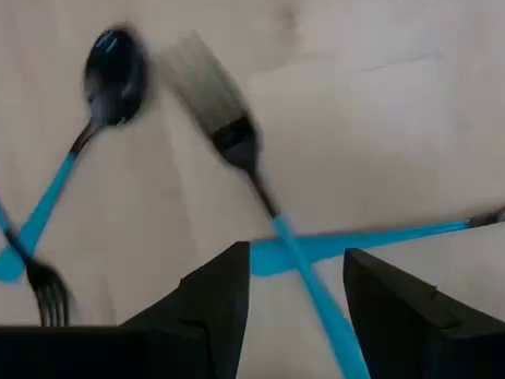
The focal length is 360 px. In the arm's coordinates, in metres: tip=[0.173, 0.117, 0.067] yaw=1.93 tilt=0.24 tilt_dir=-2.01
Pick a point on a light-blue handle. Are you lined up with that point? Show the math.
Light-blue handle: pixel (336, 326)
Going straight down, the gripper lands at: (312, 201)
Gap right in the picture ~ 0.015 m
Gap up in the picture ~ -0.069 m
Picture right, in the arm's axes = (cos(yaw), sin(yaw)) = (cos(1.93), sin(1.93)) = (-0.352, 0.936)
Picture up, in the arm's axes = (-sin(yaw), cos(yaw)) = (-0.936, -0.352)
Move = gap right * picture right + gap up * picture up = 0.015 * (-0.352, 0.936) + (-0.069) * (-0.936, -0.352) = (0.059, 0.038) m
Goal = tip + move = (0.173, 0.117) + (0.059, 0.038) = (0.232, 0.155) m
Length of the move = sqrt(0.059**2 + 0.038**2) = 0.070 m
Lined up (within 0.02 m)? 0.070 >= 0.02, so no
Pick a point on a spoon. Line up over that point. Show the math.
Spoon: pixel (116, 72)
Going straight down, the gripper lands at: (312, 201)
Gap right in the picture ~ -0.096 m
Gap up in the picture ~ 0.064 m
Picture right, in the arm's axes = (cos(yaw), sin(yaw)) = (cos(1.93), sin(1.93)) = (-0.352, 0.936)
Picture up, in the arm's axes = (-sin(yaw), cos(yaw)) = (-0.936, -0.352)
Move = gap right * picture right + gap up * picture up = -0.096 * (-0.352, 0.936) + 0.064 * (-0.936, -0.352) = (-0.026, -0.112) m
Goal = tip + move = (0.173, 0.117) + (-0.026, -0.112) = (0.147, 0.005) m
Length of the move = sqrt((-0.026)**2 + (-0.112)**2) = 0.115 m
Lined up to begin with (within 0.02 m)? 0.115 >= 0.02, so no
